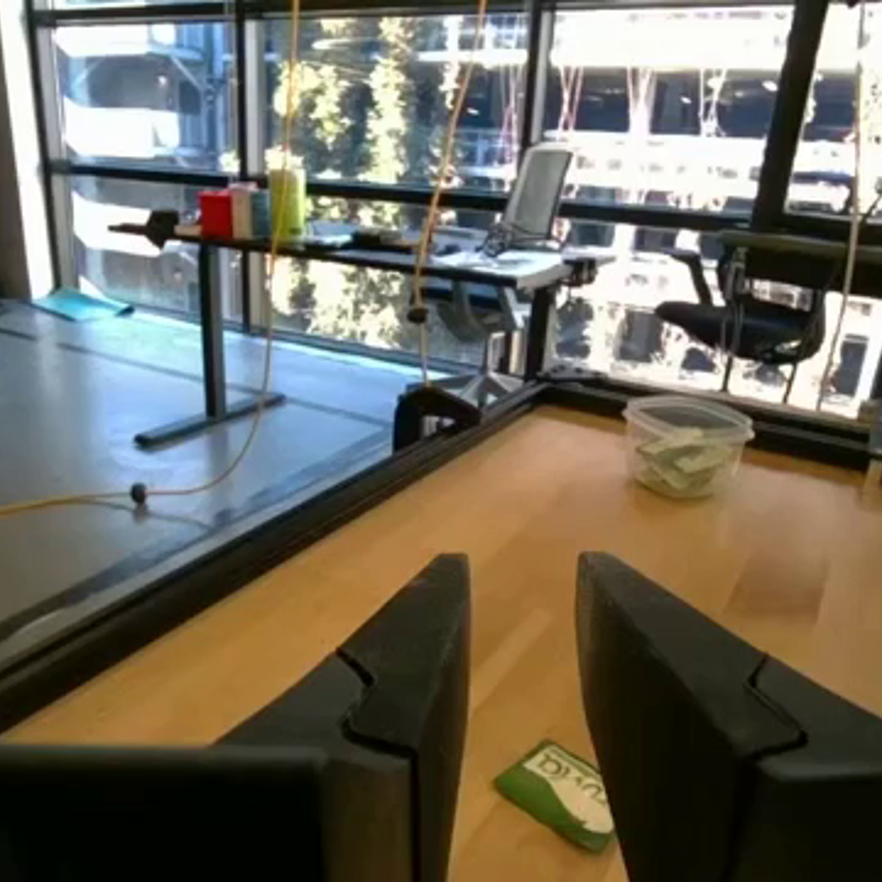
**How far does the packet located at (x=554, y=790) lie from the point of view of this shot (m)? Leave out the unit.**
0.330

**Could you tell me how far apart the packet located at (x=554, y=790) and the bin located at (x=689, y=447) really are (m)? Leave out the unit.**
0.338

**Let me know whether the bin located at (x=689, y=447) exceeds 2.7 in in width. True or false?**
True.

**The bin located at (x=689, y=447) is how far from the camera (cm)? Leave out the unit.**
59.9

